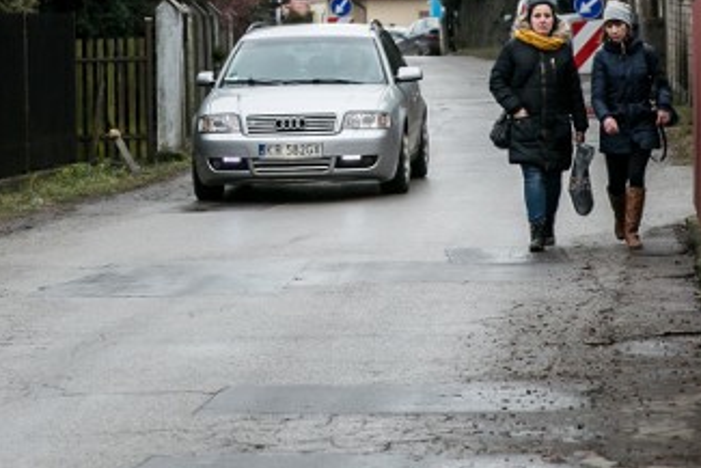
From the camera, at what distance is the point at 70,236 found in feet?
67.1

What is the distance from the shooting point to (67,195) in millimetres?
25721

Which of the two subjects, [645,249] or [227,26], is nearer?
[645,249]

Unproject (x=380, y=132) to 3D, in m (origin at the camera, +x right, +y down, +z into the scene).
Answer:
(0.27, -0.91, 23.85)

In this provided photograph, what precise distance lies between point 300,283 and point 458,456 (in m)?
6.61

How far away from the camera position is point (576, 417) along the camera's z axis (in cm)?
1074

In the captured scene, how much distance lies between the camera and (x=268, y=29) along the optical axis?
86.2 feet

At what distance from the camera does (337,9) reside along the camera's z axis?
6254cm

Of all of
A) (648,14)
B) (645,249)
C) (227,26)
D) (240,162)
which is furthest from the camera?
(648,14)

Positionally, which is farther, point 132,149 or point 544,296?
point 132,149

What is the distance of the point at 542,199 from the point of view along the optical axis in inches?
713

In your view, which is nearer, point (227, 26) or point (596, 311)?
point (596, 311)

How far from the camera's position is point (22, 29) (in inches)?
1066

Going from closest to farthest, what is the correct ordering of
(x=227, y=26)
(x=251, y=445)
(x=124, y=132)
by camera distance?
(x=251, y=445)
(x=124, y=132)
(x=227, y=26)

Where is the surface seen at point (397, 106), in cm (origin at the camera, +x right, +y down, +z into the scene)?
(44, -117, 2456)

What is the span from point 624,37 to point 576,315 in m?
4.65

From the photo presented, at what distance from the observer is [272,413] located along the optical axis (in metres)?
10.9

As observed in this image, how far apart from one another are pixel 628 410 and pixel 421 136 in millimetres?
15741

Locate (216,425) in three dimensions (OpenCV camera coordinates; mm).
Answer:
(-531, 762, 10607)

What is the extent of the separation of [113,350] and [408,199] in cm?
1078

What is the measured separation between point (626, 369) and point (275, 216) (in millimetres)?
10100

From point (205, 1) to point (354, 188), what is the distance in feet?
40.1

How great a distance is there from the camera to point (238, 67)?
2530 cm
